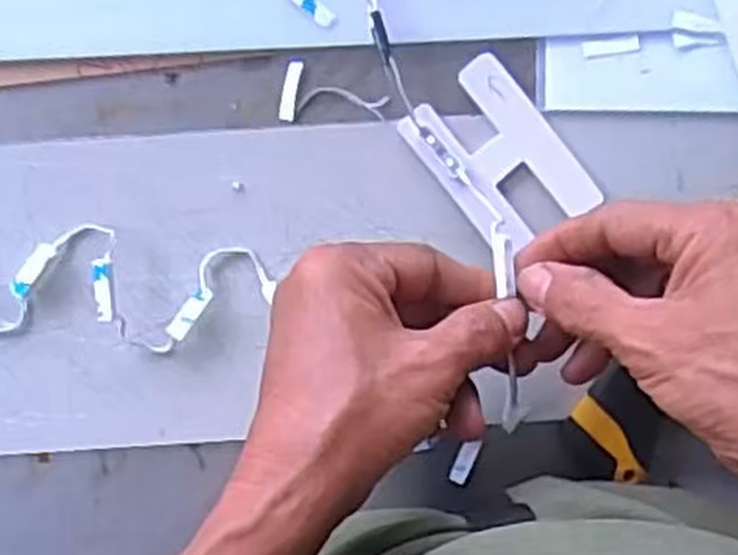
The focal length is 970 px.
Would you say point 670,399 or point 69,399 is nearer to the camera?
point 670,399

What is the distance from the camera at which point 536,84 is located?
1.415ft

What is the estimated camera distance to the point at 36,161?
0.440m

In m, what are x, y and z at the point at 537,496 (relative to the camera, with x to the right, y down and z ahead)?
(0.066, 0.086, 0.370)

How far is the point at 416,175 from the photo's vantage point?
43.1 cm

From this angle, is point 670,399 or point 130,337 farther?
point 130,337

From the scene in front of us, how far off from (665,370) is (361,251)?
0.117 m

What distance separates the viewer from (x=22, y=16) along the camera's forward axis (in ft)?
1.432

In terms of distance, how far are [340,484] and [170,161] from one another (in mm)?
183

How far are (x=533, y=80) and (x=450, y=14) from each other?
0.045 metres

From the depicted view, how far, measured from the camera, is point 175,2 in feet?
1.425

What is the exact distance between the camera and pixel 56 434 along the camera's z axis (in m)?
0.445

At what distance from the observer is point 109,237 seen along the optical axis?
1.400 ft

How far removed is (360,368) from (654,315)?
0.341 ft

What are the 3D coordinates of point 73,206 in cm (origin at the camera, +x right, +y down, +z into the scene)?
(-13.0, -3.0, 43.8)

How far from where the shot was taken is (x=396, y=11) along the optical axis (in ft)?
1.400

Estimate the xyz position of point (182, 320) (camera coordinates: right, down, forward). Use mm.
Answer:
(-82, 19, 429)

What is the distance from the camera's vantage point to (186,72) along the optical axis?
17.28 inches

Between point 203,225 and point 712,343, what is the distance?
0.226m

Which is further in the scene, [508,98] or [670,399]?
[508,98]
